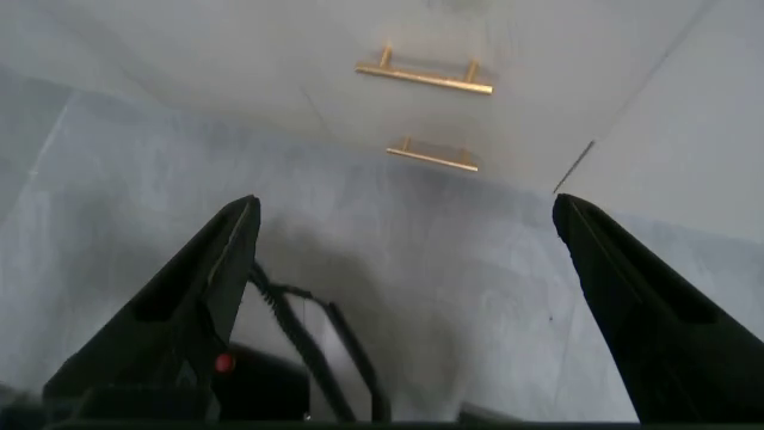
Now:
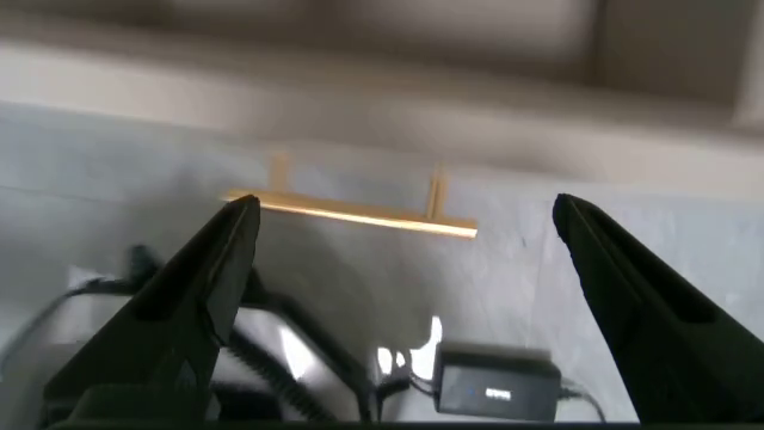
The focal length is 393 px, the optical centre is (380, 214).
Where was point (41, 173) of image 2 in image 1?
[181, 203]
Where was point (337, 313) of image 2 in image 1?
[371, 354]
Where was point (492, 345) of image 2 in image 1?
[514, 419]
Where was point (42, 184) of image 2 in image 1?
[179, 210]
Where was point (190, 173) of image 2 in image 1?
[282, 216]
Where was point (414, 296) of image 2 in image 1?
[443, 352]
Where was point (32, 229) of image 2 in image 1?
[161, 242]
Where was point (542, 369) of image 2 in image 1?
out of view
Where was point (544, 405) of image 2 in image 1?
out of view
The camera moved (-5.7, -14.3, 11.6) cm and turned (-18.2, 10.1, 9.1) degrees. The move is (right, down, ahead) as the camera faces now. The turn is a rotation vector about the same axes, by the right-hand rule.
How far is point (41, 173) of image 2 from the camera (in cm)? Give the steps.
In image 1: (181, 203)
Lens distortion: small
With the camera's turn undone = (181, 203) rotated by (18.2, -10.1, -9.1) degrees = (60, 108)
Shift in y = 108 - 173 = -65 px
Pixels from centre = 108 - 214 = -106 px
Depth = (focal length · move down - pixels from centre · move ahead) / shift = (393 · (-14.3) - (-106) · 11.6) / (-65) = (-5619.9 - (-1229.6)) / (-65) = -4390.3 / (-65) = 67.5 cm
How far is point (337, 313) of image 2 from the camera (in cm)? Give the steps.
In image 1: (371, 354)
Lens distortion: small
With the camera's turn undone = (371, 354) rotated by (18.2, -10.1, -9.1) degrees = (315, 230)
Shift in y = 230 - 313 = -83 px
Pixels from centre = 230 - 214 = 16 px
Depth = (focal length · move down - pixels from centre · move ahead) / shift = (393 · (-14.3) - 16 · 11.6) / (-83) = (-5619.9 - 185.6) / (-83) = -5805.5 / (-83) = 69.9 cm
